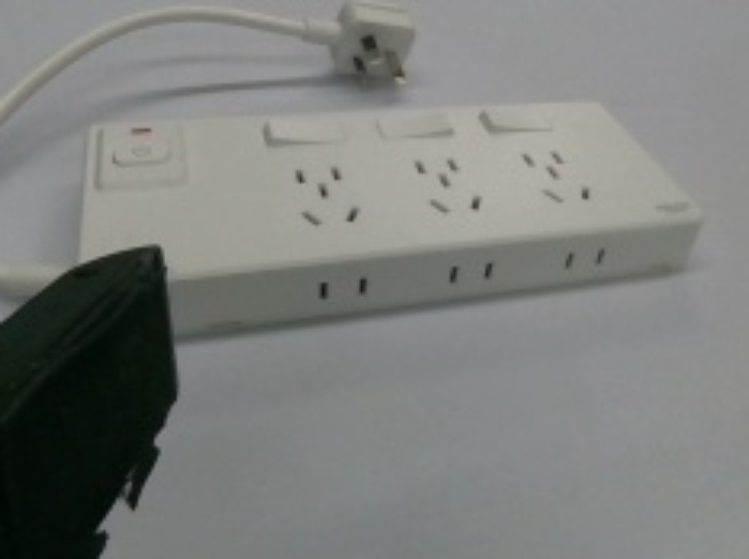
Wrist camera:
- Does the plug measure less than 4.9 cm from side to side? (yes/no)
= yes
